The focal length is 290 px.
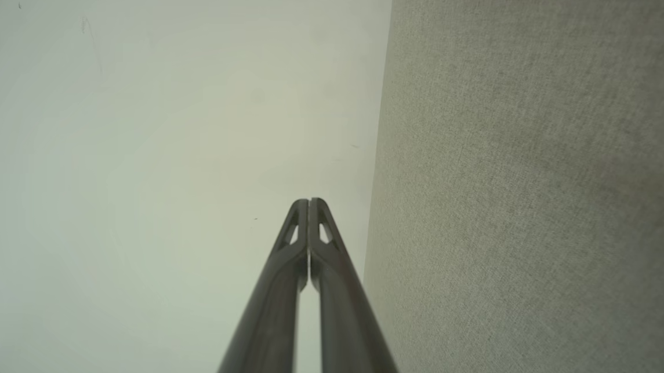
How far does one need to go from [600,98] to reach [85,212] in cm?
67.7

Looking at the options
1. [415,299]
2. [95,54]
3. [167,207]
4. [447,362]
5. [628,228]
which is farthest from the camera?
[167,207]

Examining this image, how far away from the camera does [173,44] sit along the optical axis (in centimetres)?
42.5

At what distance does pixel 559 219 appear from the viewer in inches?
5.75

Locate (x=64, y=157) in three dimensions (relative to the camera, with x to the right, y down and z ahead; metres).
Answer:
(-0.452, -0.049, 0.449)

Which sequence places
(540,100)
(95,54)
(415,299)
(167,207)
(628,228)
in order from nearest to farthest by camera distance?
(628,228)
(540,100)
(415,299)
(95,54)
(167,207)

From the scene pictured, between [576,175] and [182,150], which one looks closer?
[576,175]

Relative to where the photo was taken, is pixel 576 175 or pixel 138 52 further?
pixel 138 52

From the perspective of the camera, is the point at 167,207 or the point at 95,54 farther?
the point at 167,207

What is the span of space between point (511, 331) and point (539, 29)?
0.177 meters

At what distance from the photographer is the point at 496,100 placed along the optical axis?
187 mm

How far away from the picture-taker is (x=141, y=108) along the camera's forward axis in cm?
44.1

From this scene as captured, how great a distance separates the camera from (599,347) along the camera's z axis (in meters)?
0.127

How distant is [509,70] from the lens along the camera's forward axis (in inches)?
6.96

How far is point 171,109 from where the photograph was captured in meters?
0.449

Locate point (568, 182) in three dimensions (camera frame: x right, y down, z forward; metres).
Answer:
(0.116, -0.002, 0.142)

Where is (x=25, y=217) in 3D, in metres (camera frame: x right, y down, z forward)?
(-0.566, 0.056, 0.474)

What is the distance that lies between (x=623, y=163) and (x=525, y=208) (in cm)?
5.3

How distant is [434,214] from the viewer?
26.6 centimetres

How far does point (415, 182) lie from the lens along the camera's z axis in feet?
1.009

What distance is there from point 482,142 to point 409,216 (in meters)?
0.140

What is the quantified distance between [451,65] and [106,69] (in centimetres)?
48.0

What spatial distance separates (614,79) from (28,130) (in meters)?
0.690
